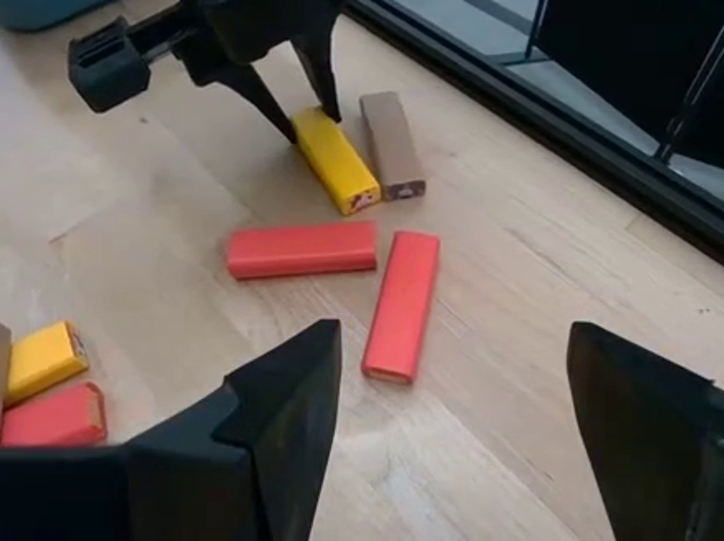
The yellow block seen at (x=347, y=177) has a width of three centimetres.
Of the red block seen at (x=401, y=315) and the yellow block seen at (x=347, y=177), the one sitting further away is the yellow block.
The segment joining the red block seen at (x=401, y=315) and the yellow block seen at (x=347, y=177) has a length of nine centimetres.
